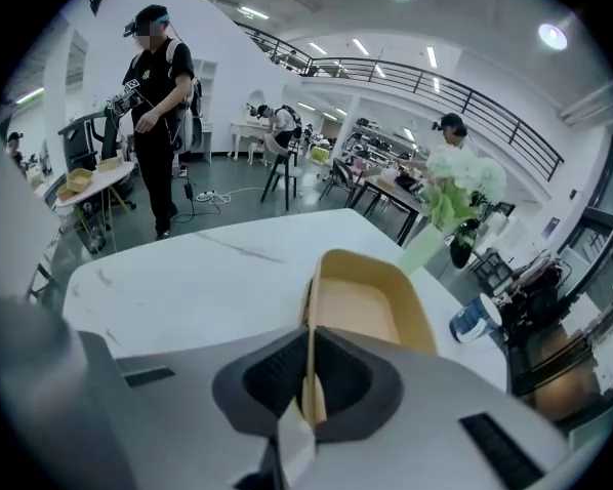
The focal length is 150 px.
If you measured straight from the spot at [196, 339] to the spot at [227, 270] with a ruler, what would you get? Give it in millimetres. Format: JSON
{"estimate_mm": 103}

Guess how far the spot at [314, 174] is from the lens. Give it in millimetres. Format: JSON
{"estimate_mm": 3478}

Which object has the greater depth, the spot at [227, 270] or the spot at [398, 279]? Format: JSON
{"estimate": "spot at [227, 270]"}

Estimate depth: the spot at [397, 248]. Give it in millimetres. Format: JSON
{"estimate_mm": 397}

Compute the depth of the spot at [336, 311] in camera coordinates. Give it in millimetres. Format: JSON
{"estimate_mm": 150}

